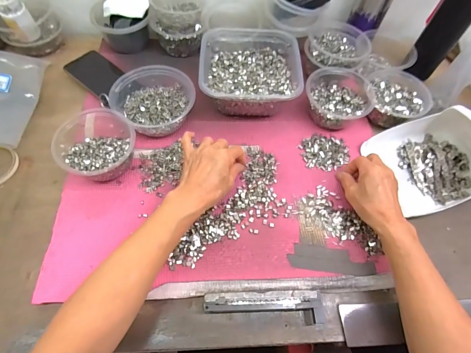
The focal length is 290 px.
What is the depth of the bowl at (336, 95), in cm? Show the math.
Endpoints: (306, 96), (374, 96)
Actual span ≈ 12.3 cm
Apparent span = 374 − 306 = 68 px
Depth = focal length × actual span / apparent span = 290 × 12.3 / 68 = 52.5 cm
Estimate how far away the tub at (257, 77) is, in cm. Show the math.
Endpoints: (198, 71), (302, 71)
Actual span ≈ 19.4 cm
Apparent span = 302 − 198 = 104 px
Depth = focal length × actual span / apparent span = 290 × 19.4 / 104 = 54.1 cm
